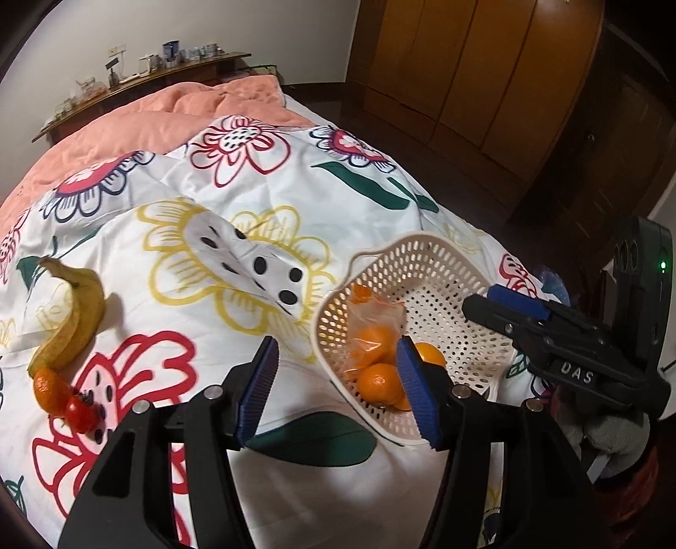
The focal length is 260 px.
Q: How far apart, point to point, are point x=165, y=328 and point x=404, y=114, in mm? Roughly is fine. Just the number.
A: 2152
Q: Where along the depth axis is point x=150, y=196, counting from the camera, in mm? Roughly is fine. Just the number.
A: 286
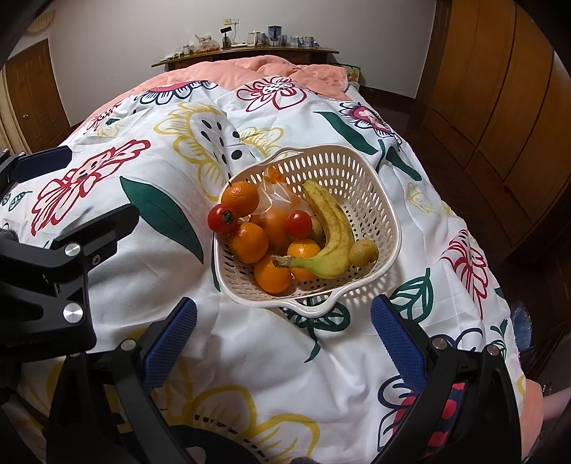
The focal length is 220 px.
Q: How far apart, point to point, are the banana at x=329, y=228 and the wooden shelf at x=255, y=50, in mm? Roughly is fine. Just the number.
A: 2405
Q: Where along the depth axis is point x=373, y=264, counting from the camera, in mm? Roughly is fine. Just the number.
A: 193
